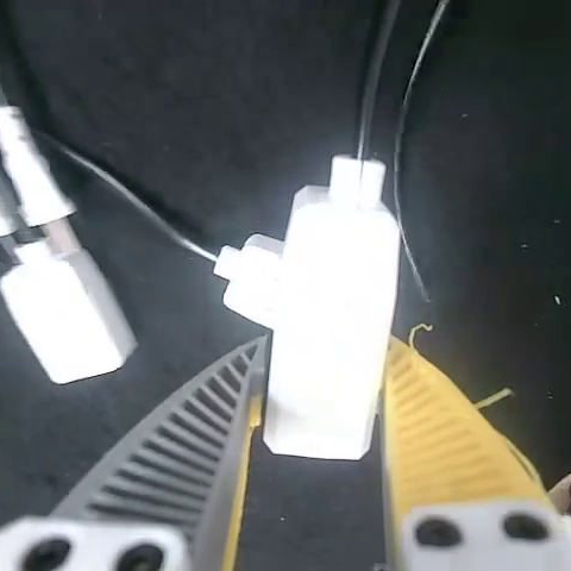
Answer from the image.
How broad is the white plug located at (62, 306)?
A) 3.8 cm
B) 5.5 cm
A
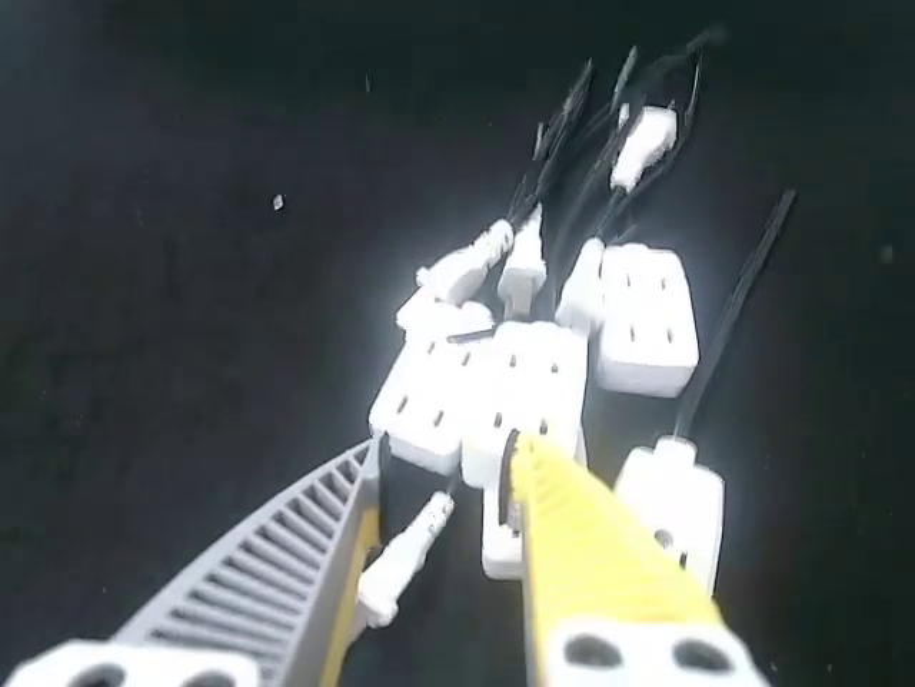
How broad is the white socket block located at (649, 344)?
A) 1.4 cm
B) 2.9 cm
B
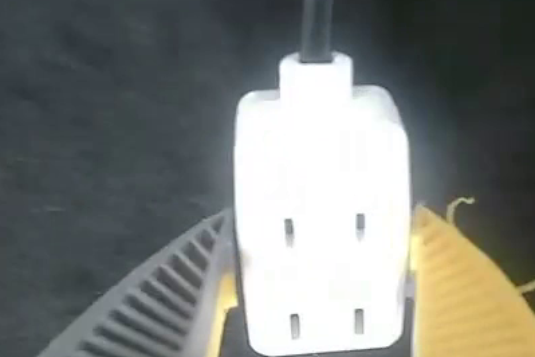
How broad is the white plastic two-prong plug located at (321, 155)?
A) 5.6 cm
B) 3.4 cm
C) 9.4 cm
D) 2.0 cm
B
